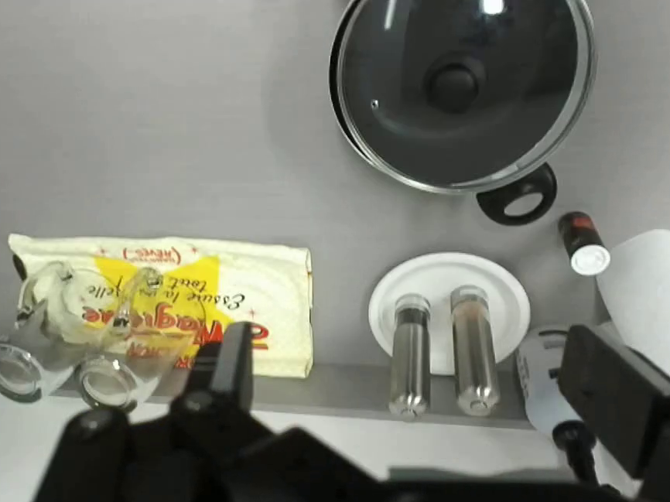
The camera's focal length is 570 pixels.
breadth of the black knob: 2 inches
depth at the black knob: 21 inches
